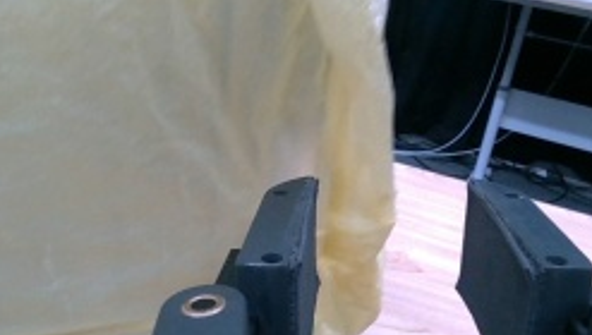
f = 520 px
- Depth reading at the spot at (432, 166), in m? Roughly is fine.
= 2.0
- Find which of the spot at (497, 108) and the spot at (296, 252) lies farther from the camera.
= spot at (497, 108)
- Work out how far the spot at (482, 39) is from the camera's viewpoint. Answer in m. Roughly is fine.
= 1.9
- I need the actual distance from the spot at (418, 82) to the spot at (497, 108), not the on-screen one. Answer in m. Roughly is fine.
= 0.4
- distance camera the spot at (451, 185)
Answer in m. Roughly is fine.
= 0.5
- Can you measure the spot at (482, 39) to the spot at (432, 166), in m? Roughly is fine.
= 0.5
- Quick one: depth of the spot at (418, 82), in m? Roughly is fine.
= 2.1
